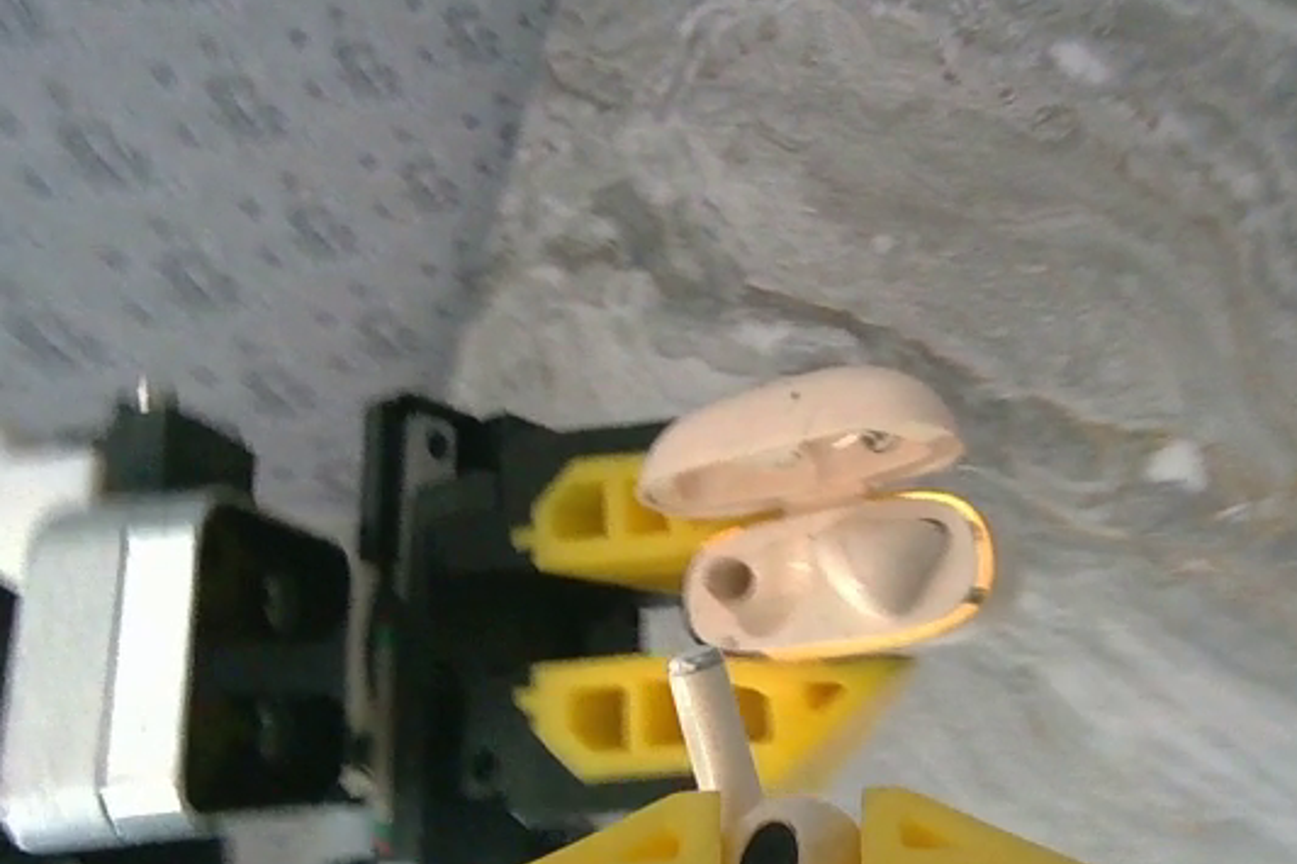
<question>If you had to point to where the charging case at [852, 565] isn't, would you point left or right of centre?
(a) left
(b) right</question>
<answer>(a)</answer>
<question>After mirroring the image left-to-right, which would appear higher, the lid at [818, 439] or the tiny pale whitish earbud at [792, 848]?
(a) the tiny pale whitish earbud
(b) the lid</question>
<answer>(b)</answer>
